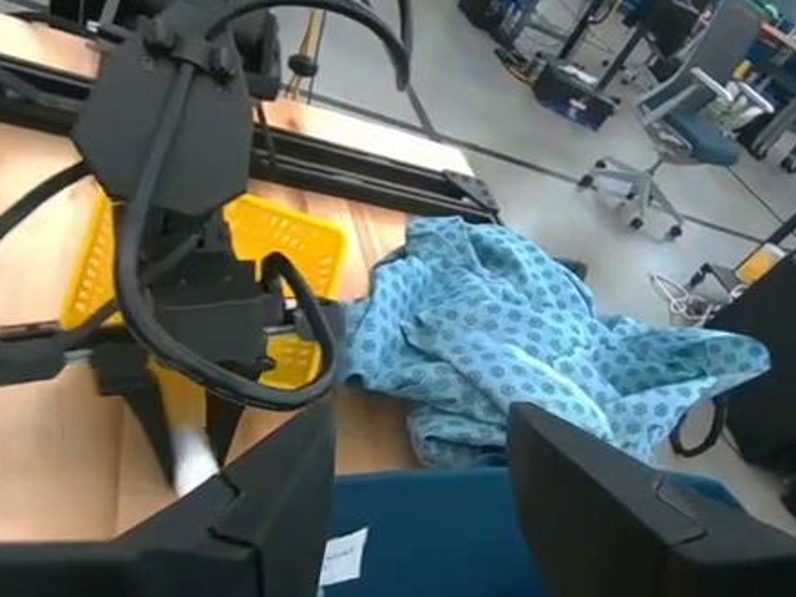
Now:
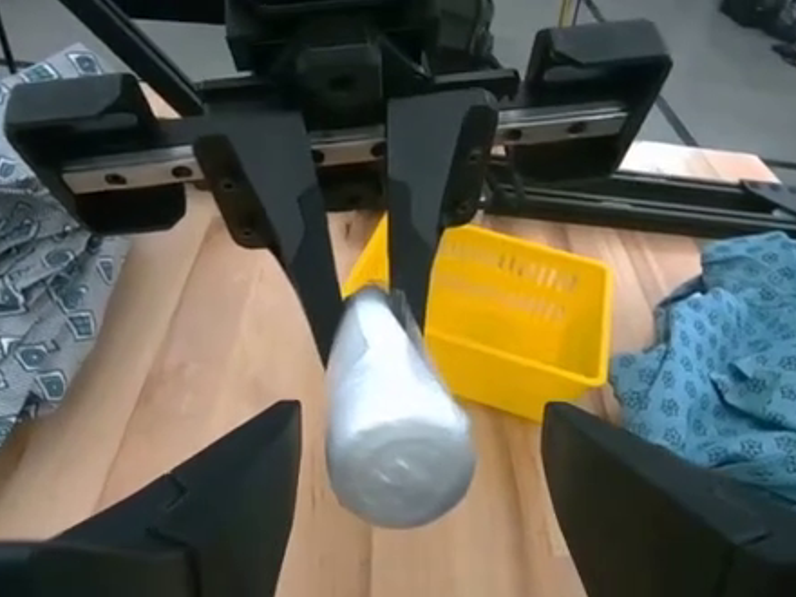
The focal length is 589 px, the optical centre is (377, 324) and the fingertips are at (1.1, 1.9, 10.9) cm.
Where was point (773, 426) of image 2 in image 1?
[435, 358]
